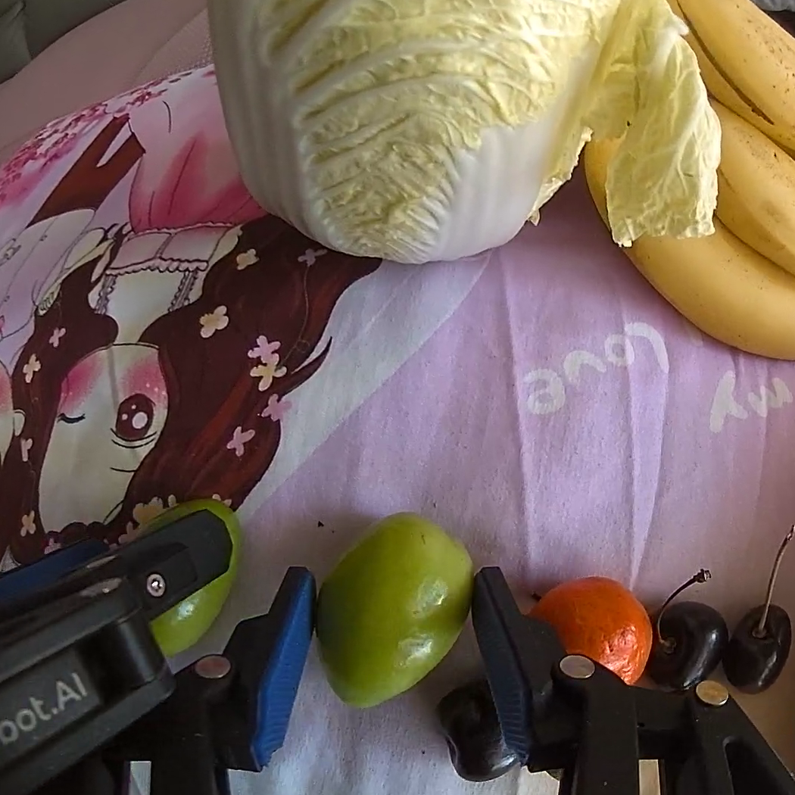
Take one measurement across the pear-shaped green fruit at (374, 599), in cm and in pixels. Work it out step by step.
Physical span ≈ 3.5 cm
Edges: (335, 566), (443, 656)
Span in the image = √((443 − 335)² + (656 − 566)²) = 141 px
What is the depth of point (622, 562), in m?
0.123
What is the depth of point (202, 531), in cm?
11.6
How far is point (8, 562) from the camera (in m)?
0.163
